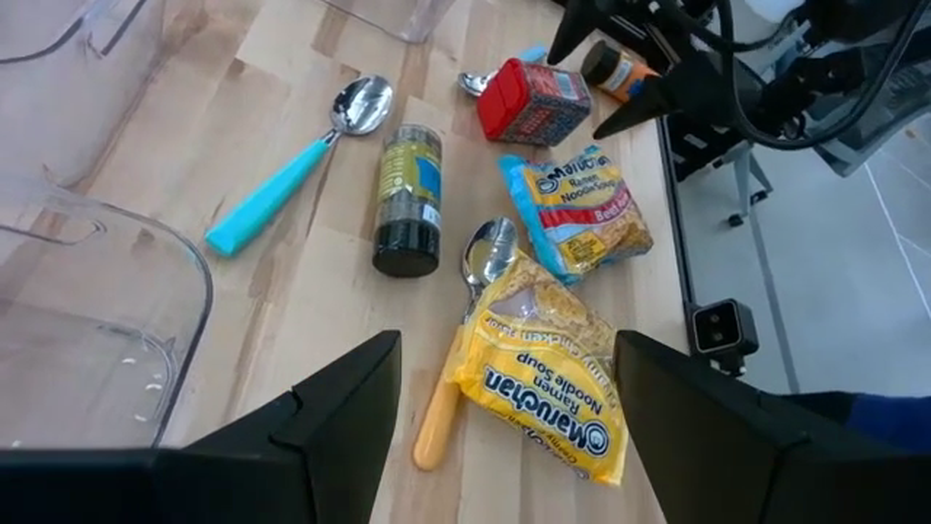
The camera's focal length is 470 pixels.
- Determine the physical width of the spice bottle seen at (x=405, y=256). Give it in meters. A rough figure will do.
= 0.04
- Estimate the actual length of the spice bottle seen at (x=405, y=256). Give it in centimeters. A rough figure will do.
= 11
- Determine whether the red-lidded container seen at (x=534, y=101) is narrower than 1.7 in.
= Nope
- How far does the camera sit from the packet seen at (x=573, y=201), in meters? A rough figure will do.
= 0.40
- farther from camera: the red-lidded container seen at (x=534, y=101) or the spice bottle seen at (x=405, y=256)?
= red-lidded container
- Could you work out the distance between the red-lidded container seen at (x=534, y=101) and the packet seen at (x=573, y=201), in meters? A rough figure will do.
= 0.09
